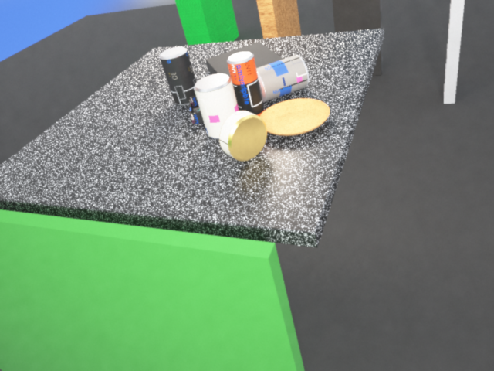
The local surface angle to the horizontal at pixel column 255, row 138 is 90 deg.
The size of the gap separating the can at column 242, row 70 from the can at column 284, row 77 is 2 cm.
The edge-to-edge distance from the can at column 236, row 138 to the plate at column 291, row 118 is 2 cm.
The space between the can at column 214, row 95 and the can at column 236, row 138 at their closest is 6 cm.
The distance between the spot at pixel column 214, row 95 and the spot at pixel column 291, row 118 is 17 cm.
